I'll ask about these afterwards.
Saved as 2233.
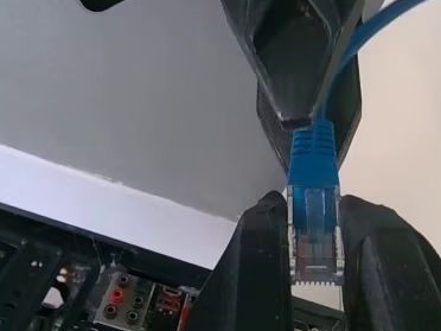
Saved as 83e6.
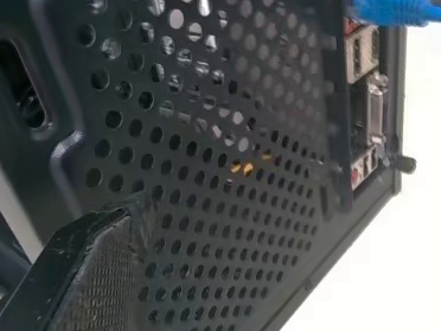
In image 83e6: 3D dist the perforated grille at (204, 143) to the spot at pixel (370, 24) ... 0.108 m
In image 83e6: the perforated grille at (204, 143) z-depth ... 0.145 m
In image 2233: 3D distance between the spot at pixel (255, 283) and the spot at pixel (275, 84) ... 0.039 m
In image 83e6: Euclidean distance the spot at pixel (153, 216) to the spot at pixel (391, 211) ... 0.192 m
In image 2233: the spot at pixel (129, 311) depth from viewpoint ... 0.265 m
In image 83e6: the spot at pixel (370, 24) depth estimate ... 0.203 m
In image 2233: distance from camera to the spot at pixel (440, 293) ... 0.062 m
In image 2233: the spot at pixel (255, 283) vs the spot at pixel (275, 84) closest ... the spot at pixel (255, 283)
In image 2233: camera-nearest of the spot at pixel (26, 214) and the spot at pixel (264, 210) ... the spot at pixel (264, 210)
